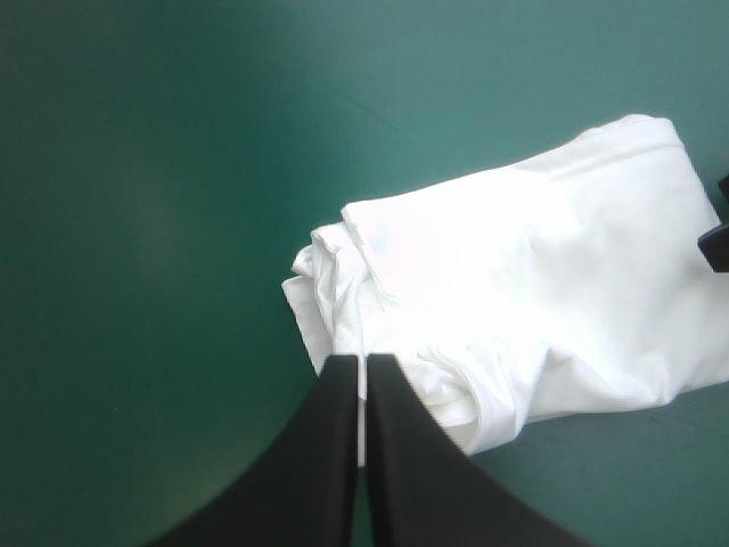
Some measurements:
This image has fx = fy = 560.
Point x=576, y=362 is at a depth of 13.0 in.
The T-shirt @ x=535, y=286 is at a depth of 14.0 in.
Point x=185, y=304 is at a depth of 16.8 in.
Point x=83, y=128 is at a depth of 19.3 in.
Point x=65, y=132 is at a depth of 19.4 in.
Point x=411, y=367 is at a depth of 12.4 in.
